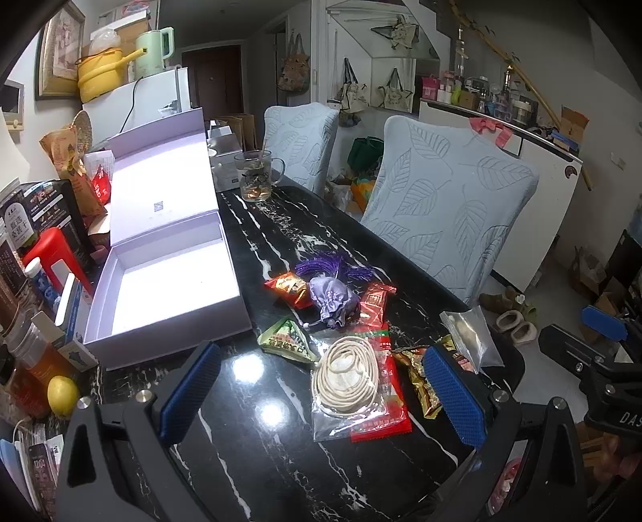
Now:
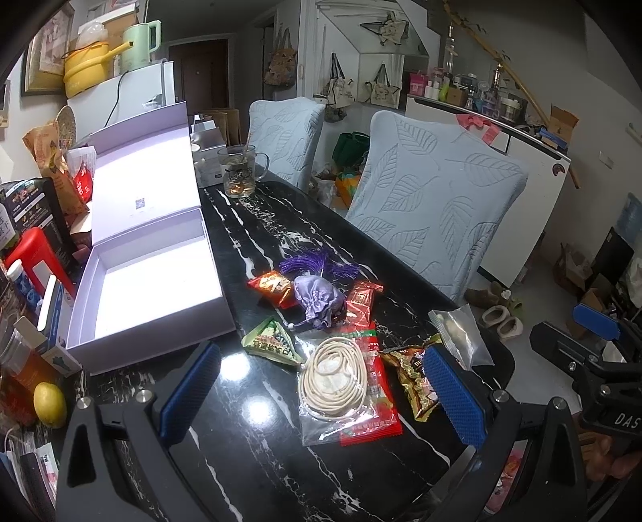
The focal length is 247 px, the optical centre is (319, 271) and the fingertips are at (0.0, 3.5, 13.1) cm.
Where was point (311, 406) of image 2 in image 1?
[324, 402]
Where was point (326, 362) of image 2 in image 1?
[339, 360]
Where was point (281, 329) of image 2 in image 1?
[296, 328]
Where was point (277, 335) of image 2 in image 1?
[293, 334]
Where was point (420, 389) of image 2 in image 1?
[430, 387]
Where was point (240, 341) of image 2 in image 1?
[256, 339]
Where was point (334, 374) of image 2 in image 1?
[347, 372]
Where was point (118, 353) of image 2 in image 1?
[133, 349]
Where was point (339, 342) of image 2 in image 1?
[352, 341]
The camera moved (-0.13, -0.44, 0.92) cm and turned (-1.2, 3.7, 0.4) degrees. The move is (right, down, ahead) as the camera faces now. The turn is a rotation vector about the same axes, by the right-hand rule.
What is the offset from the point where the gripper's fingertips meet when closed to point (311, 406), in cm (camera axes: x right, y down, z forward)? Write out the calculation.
Same point in image 1: (324, 402)
Lens distortion: too large to triangulate
Estimated depth ≈ 20.2 cm
Right of the camera ≈ -0.7 cm
Down from the camera ≈ 12.3 cm
Offset = (right, down, depth) - fingertips = (-0.7, 12.3, 20.2) - (0.0, 3.5, 13.1) = (-0.7, 8.8, 7.1) cm
Between the fingers? no
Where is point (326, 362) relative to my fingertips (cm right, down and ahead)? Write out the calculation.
Same point in image 1: (339, 360)
Lens distortion: small
Corrected for the turn = (339, 360) rotated by (1.2, -3.7, -0.4) degrees = (324, 354)
Disparity in y = 354 - 362 = -8 px, too small to triangulate
Estimated depth ≈ 22.8 cm
Right of the camera ≈ 0.7 cm
Down from the camera ≈ 8.8 cm
Offset = (right, down, depth) - fingertips = (0.7, 8.8, 22.8) - (0.0, 3.5, 13.1) = (0.7, 5.3, 9.7) cm
Between the fingers? no
